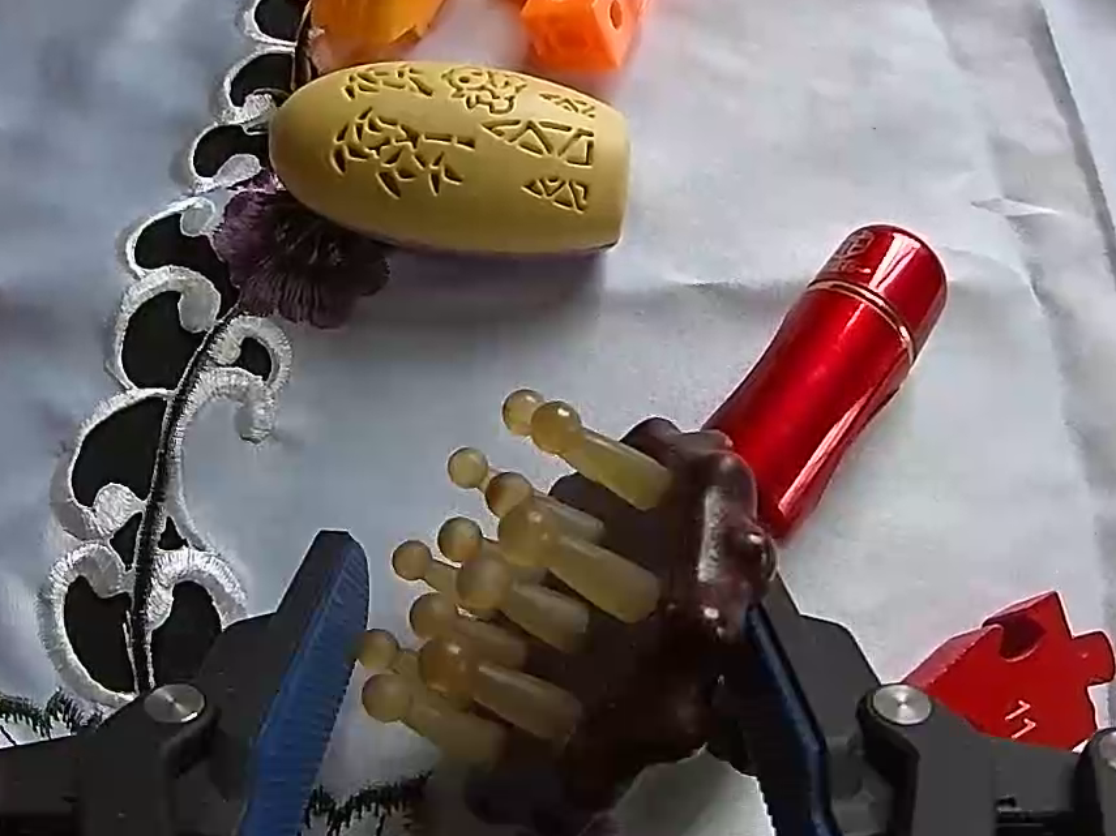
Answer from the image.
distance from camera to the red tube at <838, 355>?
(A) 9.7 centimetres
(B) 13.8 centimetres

B

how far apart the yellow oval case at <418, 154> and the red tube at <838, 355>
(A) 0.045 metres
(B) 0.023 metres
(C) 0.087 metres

C

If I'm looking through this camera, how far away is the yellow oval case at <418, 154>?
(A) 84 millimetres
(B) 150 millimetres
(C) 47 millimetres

B

